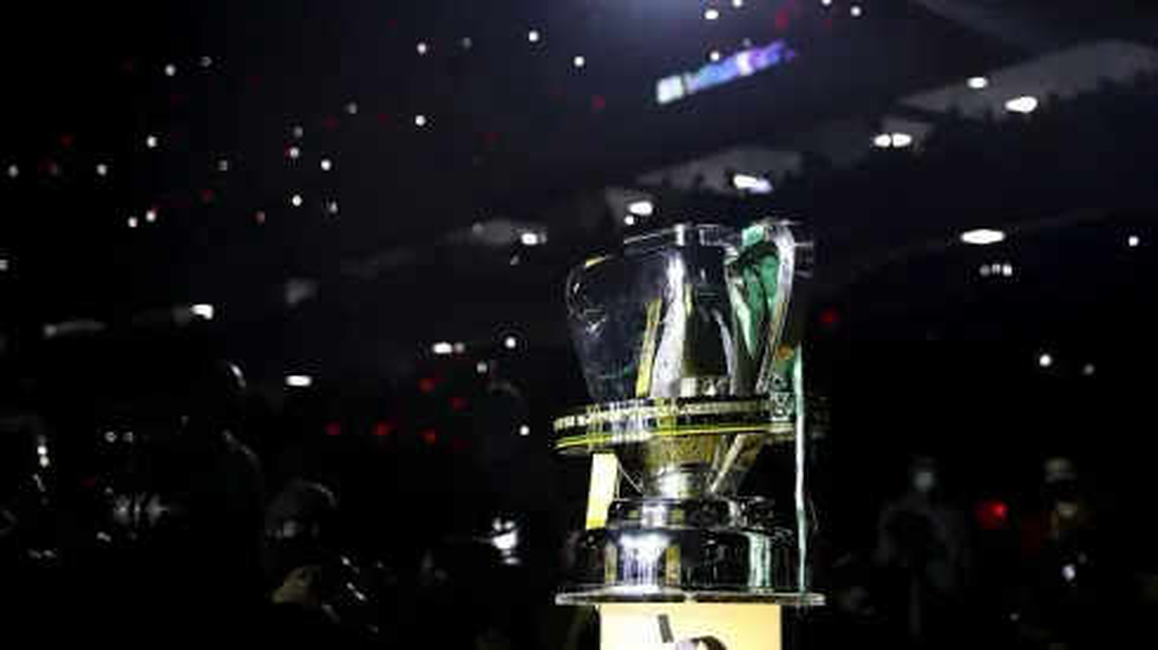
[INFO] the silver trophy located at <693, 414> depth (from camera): 3.2 metres
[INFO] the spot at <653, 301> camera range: 3.4 metres
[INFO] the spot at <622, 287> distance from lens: 3.4 metres
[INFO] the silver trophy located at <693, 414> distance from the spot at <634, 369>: 0.2 metres
